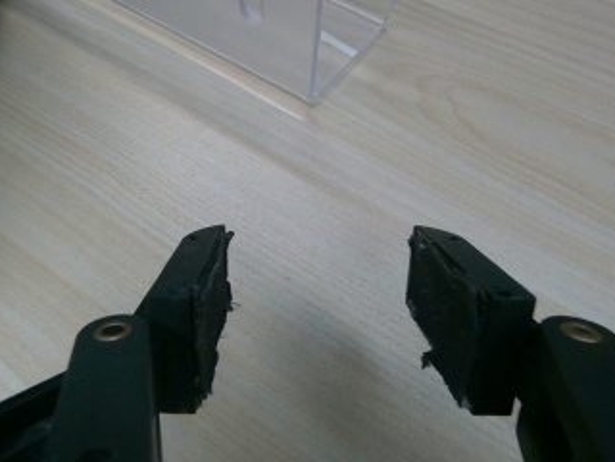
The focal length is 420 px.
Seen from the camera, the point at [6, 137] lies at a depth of 0.16 m.
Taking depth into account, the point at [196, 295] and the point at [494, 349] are 0.05 m apart.
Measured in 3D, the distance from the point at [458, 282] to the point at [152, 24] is 0.19 m.
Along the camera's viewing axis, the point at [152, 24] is 0.19 m out.
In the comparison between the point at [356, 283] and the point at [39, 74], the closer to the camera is the point at [356, 283].
